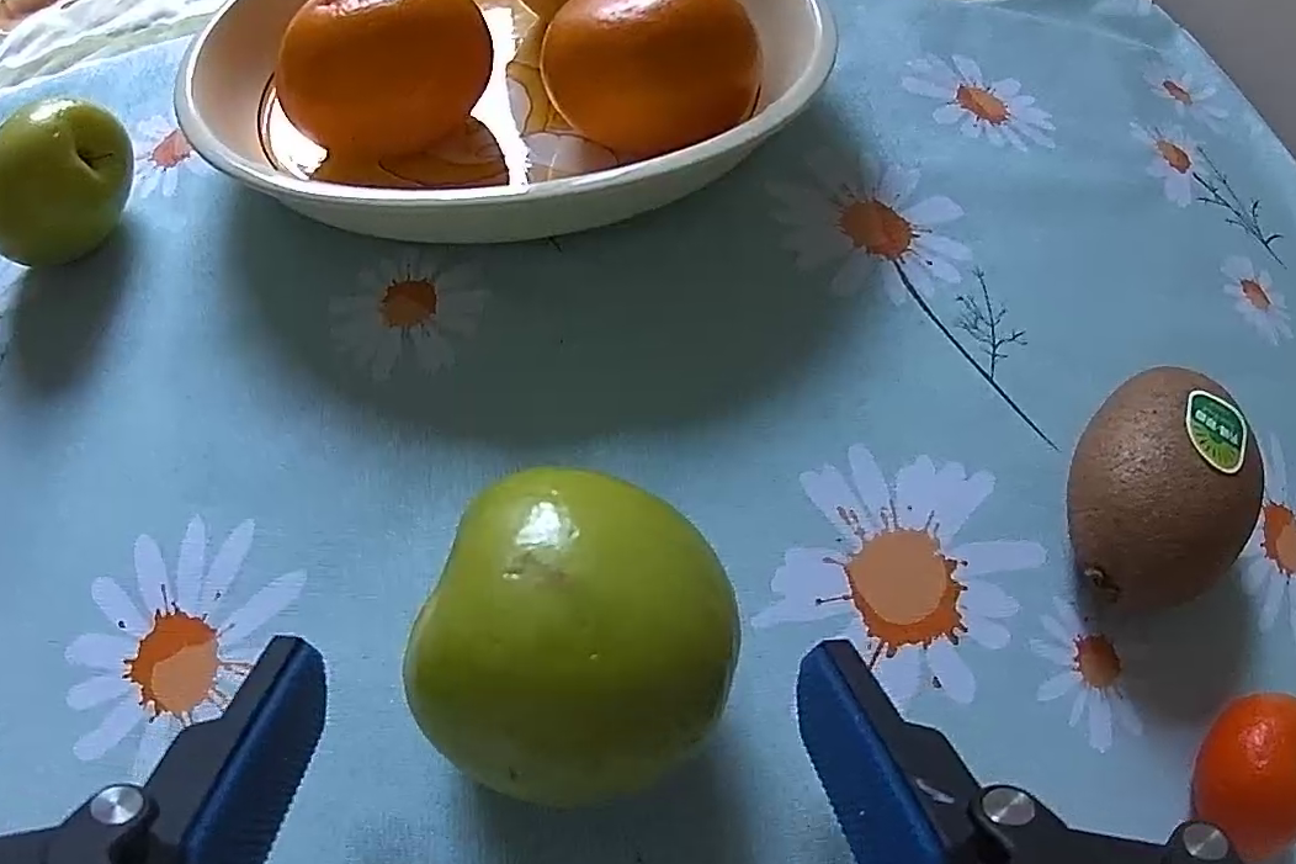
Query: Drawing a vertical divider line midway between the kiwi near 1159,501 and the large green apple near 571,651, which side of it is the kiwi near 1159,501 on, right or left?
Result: right
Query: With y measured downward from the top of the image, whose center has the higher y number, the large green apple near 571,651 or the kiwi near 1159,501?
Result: the large green apple
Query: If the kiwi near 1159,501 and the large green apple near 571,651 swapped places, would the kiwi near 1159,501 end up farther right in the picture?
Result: no
